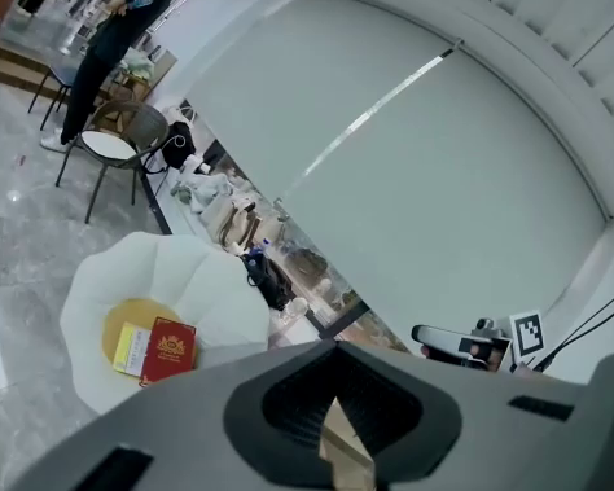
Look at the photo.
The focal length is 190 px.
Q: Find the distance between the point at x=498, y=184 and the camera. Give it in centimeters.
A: 77.2 centimetres
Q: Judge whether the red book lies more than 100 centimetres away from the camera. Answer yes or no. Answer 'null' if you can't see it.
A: No
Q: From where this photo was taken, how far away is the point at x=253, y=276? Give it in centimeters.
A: 88.5 centimetres
